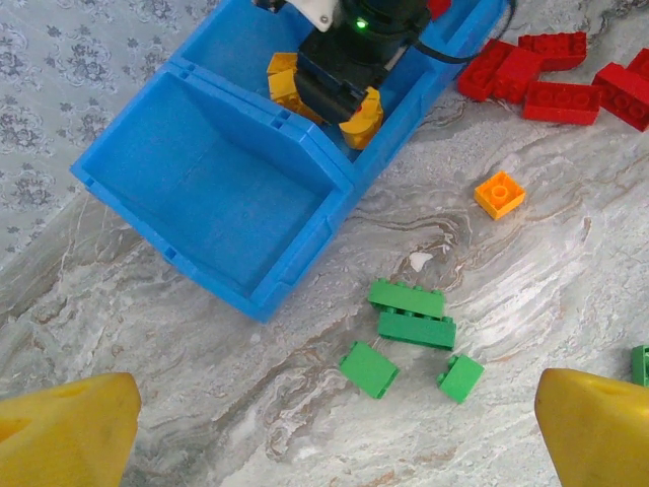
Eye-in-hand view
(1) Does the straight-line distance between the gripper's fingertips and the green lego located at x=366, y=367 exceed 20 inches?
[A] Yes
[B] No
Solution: [B]
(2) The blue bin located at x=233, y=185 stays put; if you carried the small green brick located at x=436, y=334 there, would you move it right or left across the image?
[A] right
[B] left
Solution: [B]
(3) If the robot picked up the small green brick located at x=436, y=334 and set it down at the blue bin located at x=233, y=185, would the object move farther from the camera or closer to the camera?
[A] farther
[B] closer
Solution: [A]
